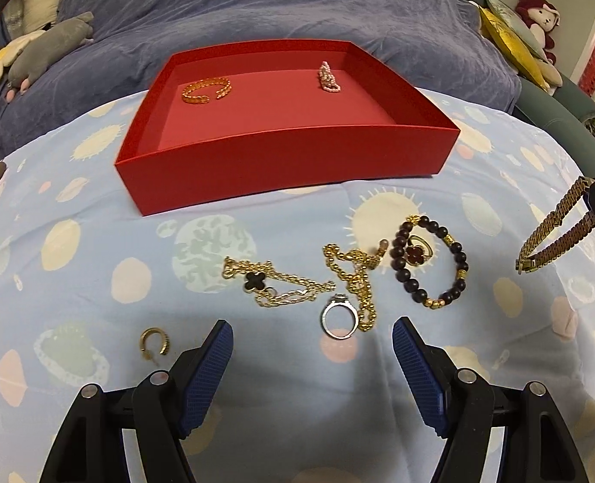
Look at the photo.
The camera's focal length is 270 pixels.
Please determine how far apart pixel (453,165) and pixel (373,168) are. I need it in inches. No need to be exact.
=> 4 in
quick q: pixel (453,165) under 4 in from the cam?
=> no
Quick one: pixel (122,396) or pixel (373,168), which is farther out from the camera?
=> pixel (373,168)
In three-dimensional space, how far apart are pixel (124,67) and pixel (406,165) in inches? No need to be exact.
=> 31 in
